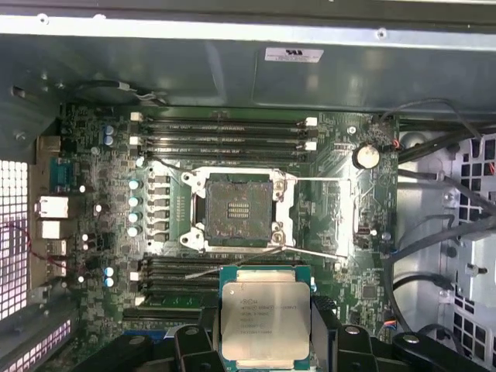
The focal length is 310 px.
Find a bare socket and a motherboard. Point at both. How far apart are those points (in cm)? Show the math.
Bare socket: at (237, 210), depth ≈ 27.5 cm
Motherboard: at (342, 155), depth ≈ 27.8 cm
Gap across the image ≈ 10.7 cm
Depth gap = 27.8 - 27.5 = 0.3 cm
Distance = sqrt(gap across the image^2 + depth gap^2) = sqrt(10.7^2 + 0.3^2) = 10.7 cm
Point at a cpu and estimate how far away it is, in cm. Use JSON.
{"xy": [264, 315], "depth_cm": 14.4}
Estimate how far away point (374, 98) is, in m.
0.236
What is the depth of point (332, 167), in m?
0.278
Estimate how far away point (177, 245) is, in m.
0.277
